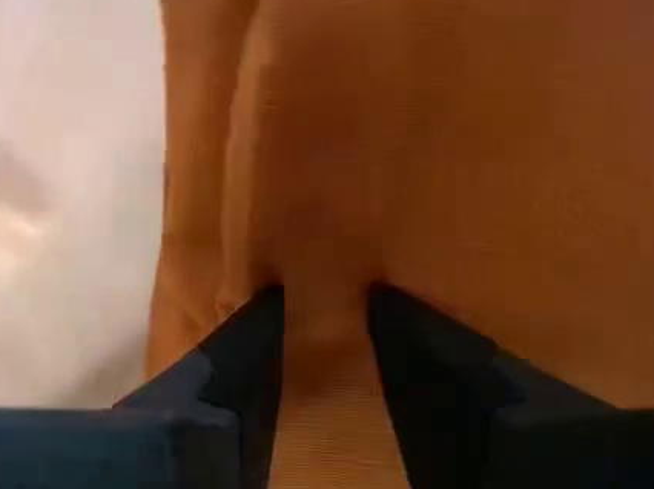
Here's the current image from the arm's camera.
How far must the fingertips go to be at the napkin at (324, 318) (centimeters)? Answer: 0.3
